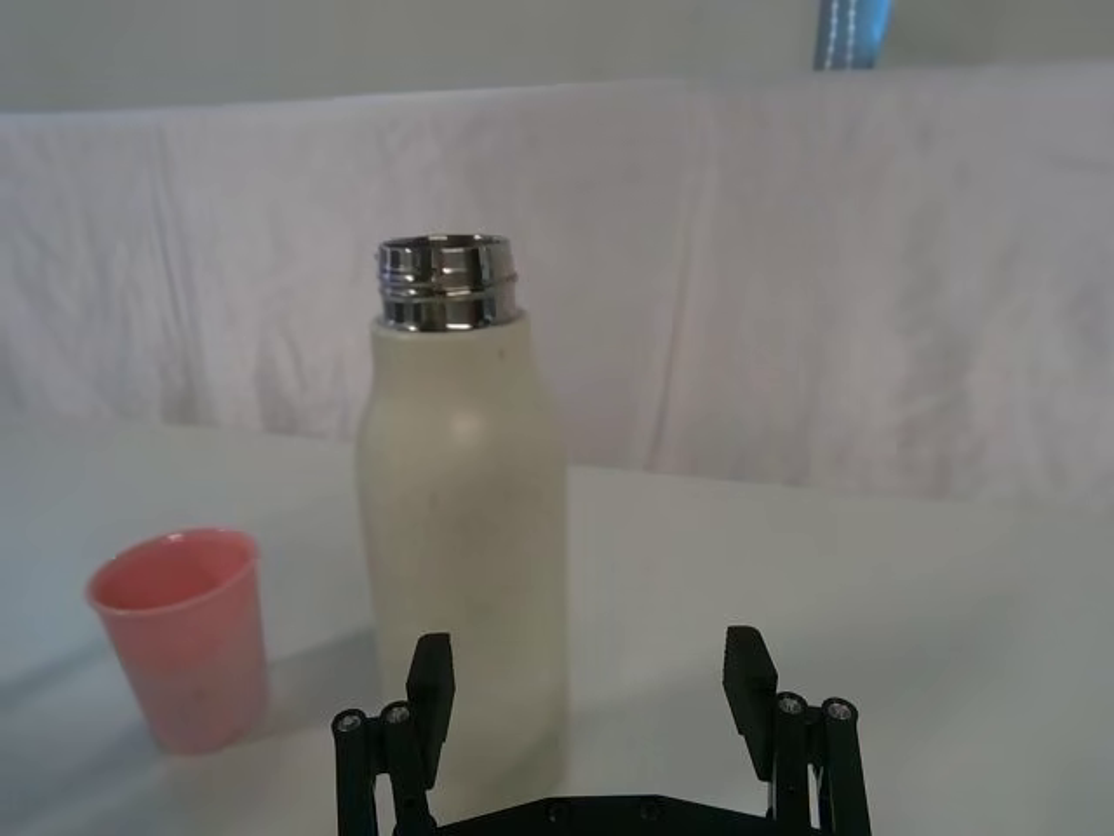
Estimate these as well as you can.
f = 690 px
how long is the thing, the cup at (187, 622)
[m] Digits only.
0.099
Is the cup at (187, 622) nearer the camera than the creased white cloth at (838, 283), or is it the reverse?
cup
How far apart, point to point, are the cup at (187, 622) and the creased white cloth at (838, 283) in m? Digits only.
0.497
